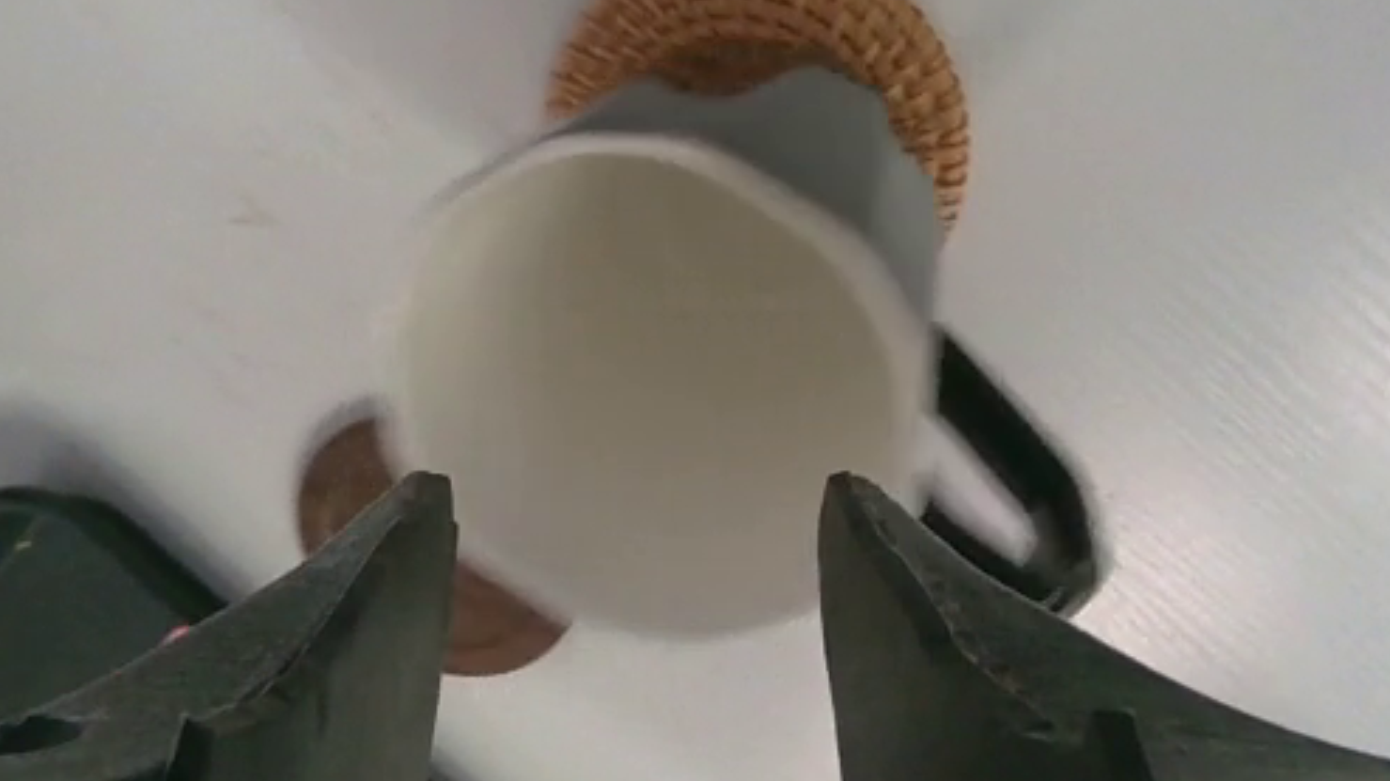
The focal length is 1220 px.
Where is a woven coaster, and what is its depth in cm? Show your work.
Position in the image: (771, 7)
Endpoints: (590, 3), (963, 103)
Size in the image = √((963 - 590)² + (103 - 3)²) = 386 px
Actual size ≈ 8.5 cm
Depth = focal length · actual size / size in the image = 1220 · 8.5 / 386 = 26.9 cm
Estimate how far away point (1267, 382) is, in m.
0.272
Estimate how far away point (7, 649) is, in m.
0.446
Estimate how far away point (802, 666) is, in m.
0.346
